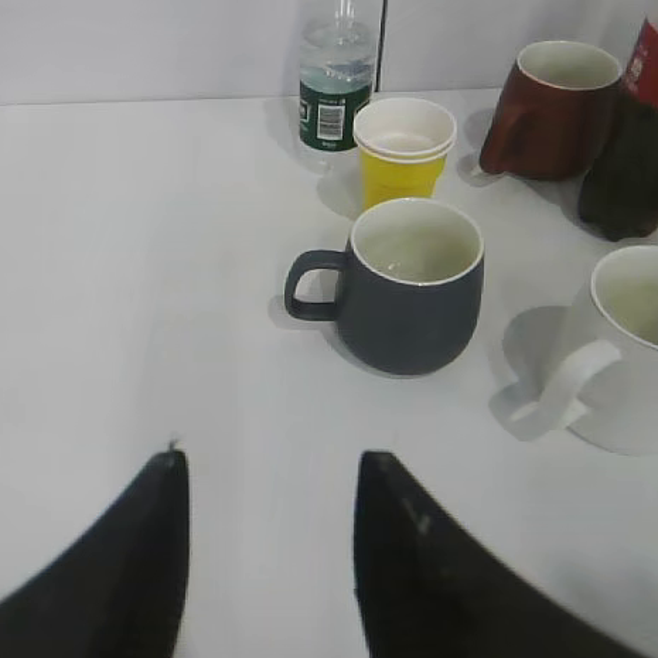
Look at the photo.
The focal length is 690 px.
(1) what depth is the cup seen at (403, 310) at
Answer in centimetres. Roughly is fine.
Solution: 40
(2) Does the end effector need a leftward or rightward shift to align with the cup seen at (403, 310)?
Solution: right
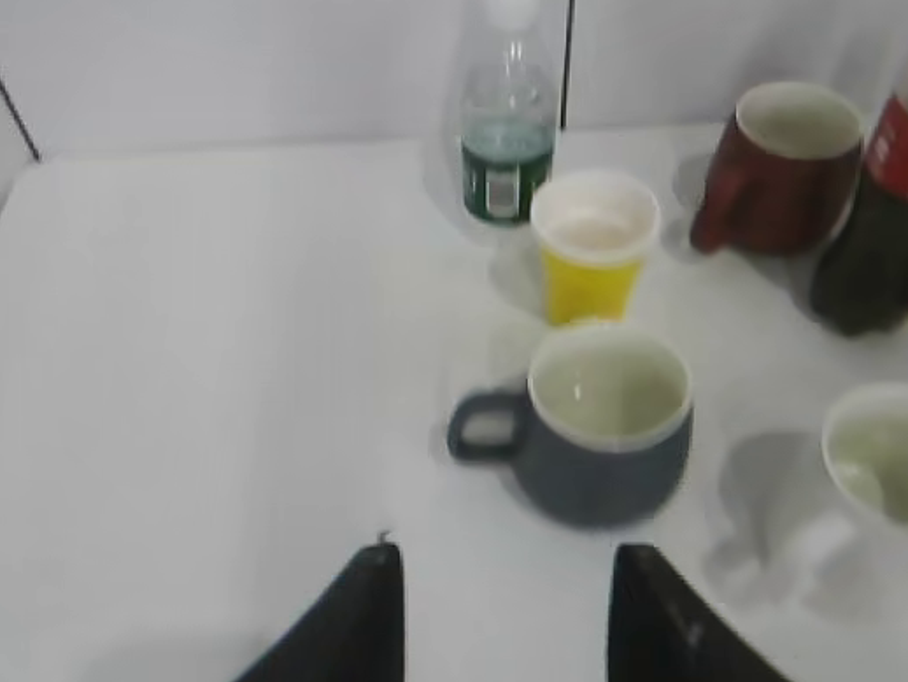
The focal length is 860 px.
(3) what depth is the cup seen at (596, 449) at
Answer in centimetres. Roughly is fine.
Solution: 38
(4) Does the end effector need a leftward or rightward shift to align with the cup seen at (596, 449)?
Solution: right
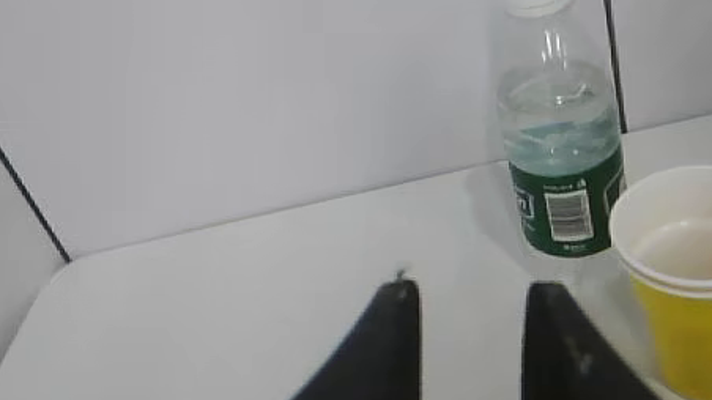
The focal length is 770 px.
(5) what depth is the cup seen at (703, 237) at
Answer in centimetres. Roughly is fine.
Solution: 35
(6) Does the end effector need a leftward or rightward shift to align with the cup seen at (703, 237)?
Solution: right
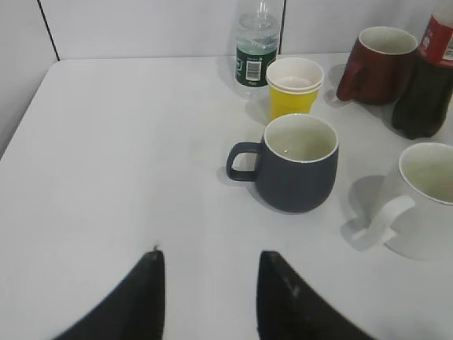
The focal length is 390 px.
(7) what depth is the cup seen at (292, 176) at
Answer in centimetres. Roughly is fine.
Solution: 40
(8) Does the end effector need a leftward or rightward shift to align with the cup seen at (292, 176)?
Solution: right
